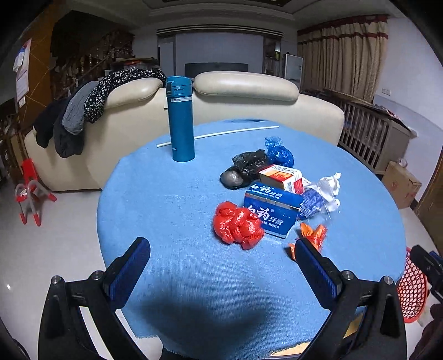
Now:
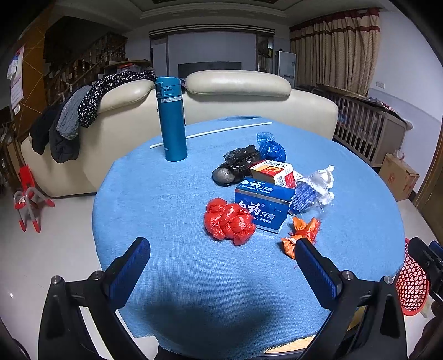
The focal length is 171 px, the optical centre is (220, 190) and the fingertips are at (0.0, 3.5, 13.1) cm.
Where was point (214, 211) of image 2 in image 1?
[224, 214]
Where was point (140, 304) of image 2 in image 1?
[144, 305]
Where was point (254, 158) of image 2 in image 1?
[263, 163]
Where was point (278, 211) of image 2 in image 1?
[286, 217]
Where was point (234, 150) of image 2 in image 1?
[243, 154]
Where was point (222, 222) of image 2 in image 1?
[232, 226]
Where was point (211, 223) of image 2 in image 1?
[221, 227]
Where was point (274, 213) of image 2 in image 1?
[283, 219]
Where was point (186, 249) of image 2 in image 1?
[194, 251]
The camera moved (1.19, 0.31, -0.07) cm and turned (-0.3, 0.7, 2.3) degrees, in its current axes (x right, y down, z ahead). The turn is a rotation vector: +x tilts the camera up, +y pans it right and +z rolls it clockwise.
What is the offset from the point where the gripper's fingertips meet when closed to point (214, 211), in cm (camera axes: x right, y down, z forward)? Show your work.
Same point in image 1: (224, 214)
Lens distortion: small
Without the rotation = (224, 214) rotated by (0.3, -0.7, -2.3) degrees = (223, 213)
Shift in x = 223 - 214 = 9 px, too small to triangulate
Estimated depth ≈ 24.2 cm
Right of the camera = (x - centre x) * depth / focal length = (214 - 220) * 24.2 / 171 = -0.8 cm
Down from the camera = (y - centre y) * depth / focal length = (211 - 190) * 24.2 / 171 = 3.0 cm
Offset = (right, down, depth) - fingertips = (-0.8, 3.0, 24.2) - (0.0, 3.5, 13.1) = (-0.8, -0.5, 11.1) cm
Between the fingers? no
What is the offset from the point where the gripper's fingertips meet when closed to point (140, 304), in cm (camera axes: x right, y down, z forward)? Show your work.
Same point in image 1: (144, 305)
Lens distortion: too large to triangulate
Estimated depth ≈ 15.9 cm
Right of the camera ≈ -9.9 cm
Down from the camera ≈ 14.1 cm
Offset = (right, down, depth) - fingertips = (-9.9, 14.1, 15.9) - (0.0, 3.5, 13.1) = (-9.9, 10.6, 2.8) cm
Between the fingers? no
